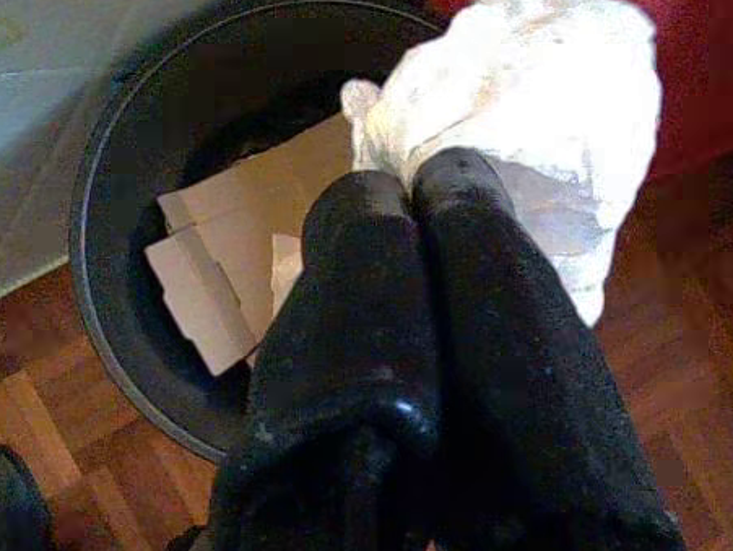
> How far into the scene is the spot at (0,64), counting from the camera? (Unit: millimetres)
It's 329 mm away.
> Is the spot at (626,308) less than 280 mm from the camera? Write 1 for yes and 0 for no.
0
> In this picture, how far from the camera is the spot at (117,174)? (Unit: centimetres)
Around 39.6 cm.
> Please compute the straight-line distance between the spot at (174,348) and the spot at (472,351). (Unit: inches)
16.1 in or so.
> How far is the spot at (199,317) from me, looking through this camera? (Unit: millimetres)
Looks like 477 mm.
